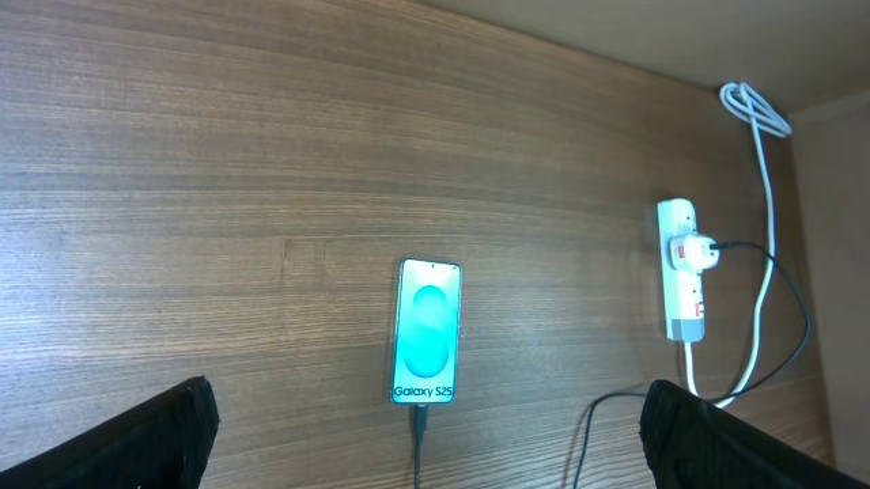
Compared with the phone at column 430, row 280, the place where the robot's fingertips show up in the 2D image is lower.
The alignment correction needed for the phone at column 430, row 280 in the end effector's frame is 0.01 m to the left and 0.16 m down.
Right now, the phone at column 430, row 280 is 0.37 m from the gripper tips.
